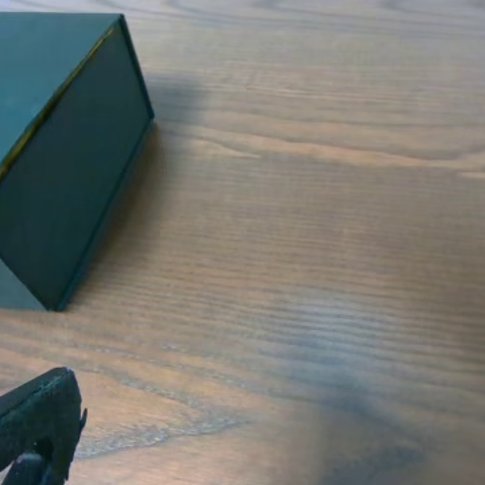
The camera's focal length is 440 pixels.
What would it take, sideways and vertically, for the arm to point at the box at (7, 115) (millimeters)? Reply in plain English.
Just 136 mm to the left and 39 mm up.
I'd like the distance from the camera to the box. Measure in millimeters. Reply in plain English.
Approximately 211 mm.
